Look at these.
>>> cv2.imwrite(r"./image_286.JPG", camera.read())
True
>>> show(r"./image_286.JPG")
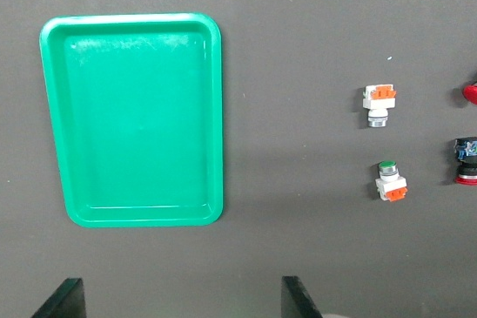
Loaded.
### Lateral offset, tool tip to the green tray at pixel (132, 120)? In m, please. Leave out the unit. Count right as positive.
-0.108

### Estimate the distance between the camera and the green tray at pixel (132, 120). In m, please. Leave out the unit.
0.547

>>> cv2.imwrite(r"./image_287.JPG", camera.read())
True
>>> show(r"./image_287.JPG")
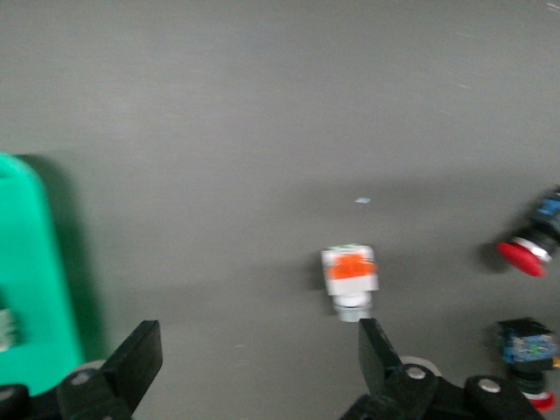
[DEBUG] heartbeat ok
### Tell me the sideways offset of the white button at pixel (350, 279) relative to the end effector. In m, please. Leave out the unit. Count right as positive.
+0.068

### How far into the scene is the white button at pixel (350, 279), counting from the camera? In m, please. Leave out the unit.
0.287

